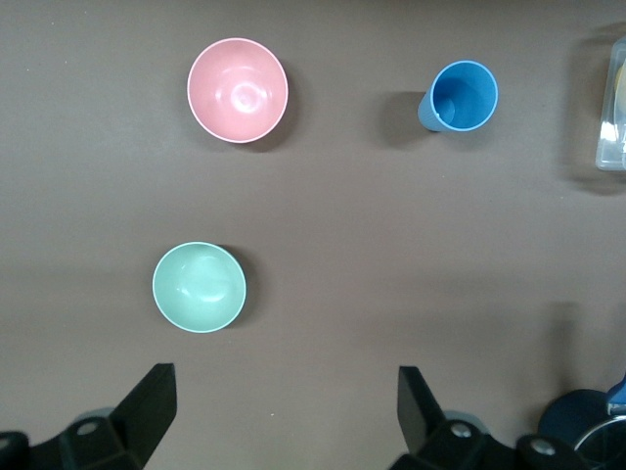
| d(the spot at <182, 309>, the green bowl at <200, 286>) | 4.4 cm |
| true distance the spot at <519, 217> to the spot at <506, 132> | 13.3 cm |
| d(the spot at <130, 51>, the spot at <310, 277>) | 43.0 cm |
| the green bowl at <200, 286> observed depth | 59.8 cm |
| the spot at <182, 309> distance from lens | 58.0 cm |
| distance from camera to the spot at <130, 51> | 55.0 cm |
